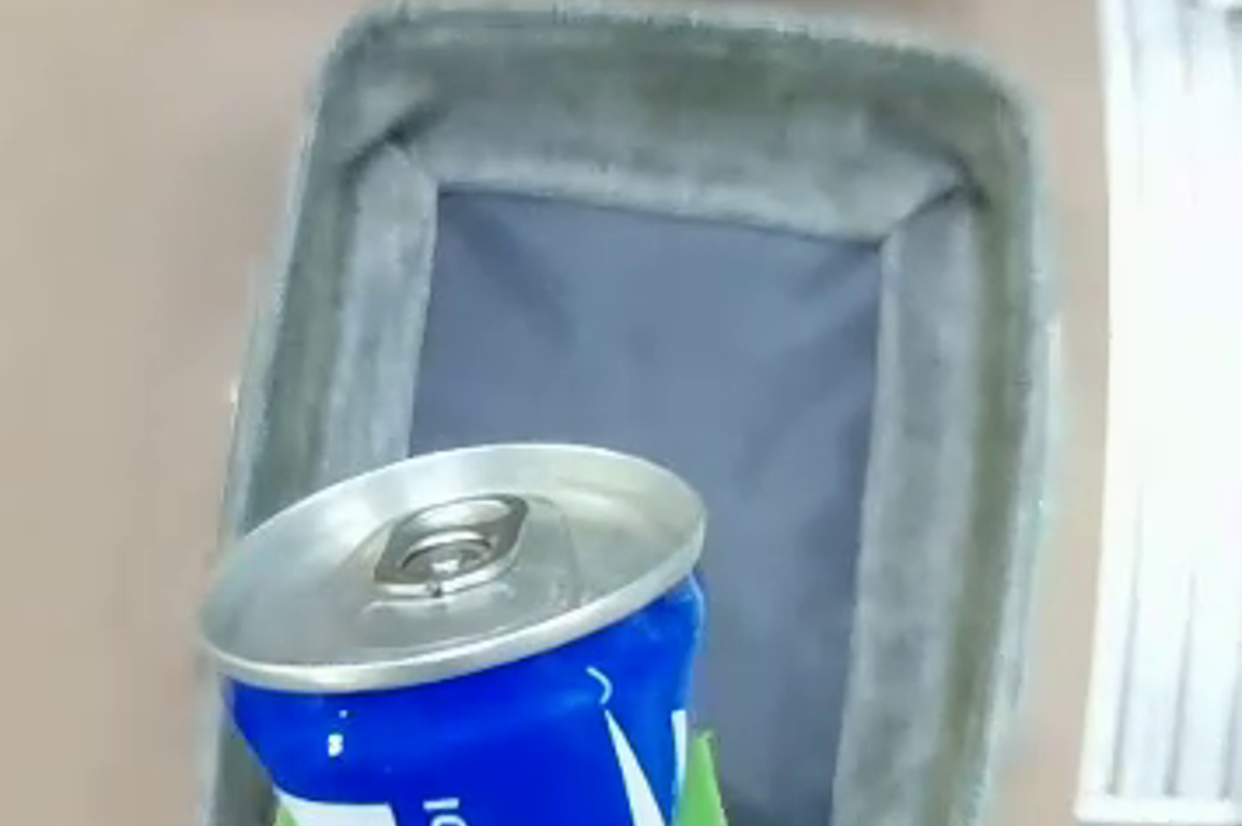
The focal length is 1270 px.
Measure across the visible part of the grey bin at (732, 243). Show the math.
Actual span ≈ 23.0 cm
Edge pixels: (250, 343), (1035, 535)
Apparent span = √((1035 - 250)² + (535 - 343)²) = 808 px
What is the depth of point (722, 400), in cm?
41.7
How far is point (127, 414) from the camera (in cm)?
45.4
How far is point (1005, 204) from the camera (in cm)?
36.2
